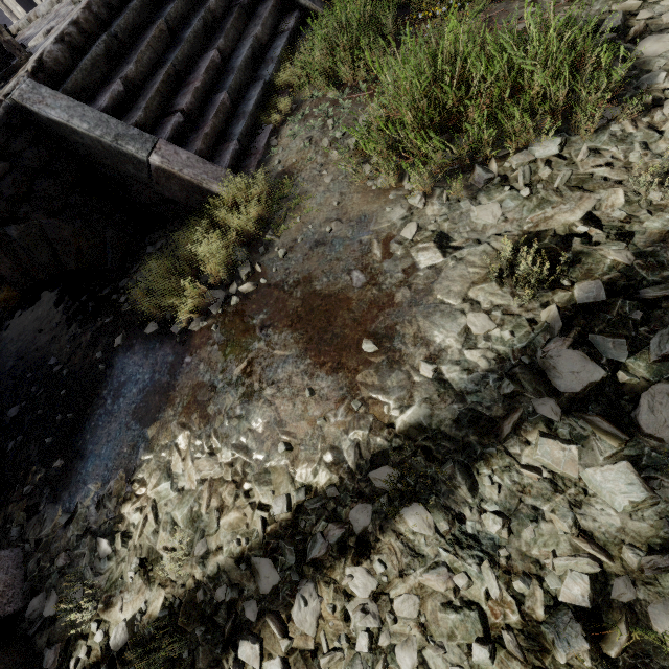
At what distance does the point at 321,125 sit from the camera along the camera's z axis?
3797 mm

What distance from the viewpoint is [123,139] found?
332 cm

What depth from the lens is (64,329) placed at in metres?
4.05

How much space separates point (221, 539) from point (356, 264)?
2184 mm

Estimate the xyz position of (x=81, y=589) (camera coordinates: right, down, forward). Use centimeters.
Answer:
(-182, 183, 240)

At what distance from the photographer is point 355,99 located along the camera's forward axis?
12.3ft

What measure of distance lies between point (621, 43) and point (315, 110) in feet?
9.26

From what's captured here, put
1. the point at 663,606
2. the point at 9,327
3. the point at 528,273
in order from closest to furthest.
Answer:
the point at 663,606 → the point at 528,273 → the point at 9,327

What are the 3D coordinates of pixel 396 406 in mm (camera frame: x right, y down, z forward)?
(392, 452, 2109)

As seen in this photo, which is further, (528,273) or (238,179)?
(238,179)

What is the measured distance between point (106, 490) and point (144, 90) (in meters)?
4.18

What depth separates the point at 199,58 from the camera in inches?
167

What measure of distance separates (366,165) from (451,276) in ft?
5.04

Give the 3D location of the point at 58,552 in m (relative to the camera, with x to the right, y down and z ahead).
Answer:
(-2.18, 1.72, 2.64)

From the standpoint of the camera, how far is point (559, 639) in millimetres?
1388

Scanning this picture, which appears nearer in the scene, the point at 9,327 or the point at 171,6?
the point at 171,6

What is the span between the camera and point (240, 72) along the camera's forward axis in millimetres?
4234

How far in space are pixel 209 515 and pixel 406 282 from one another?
84.1 inches

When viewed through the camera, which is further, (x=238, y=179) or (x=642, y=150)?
(x=238, y=179)

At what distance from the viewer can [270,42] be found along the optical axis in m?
4.75

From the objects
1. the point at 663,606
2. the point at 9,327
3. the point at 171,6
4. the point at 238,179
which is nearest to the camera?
the point at 663,606

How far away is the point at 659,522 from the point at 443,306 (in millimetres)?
1456

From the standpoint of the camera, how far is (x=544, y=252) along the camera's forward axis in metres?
2.07
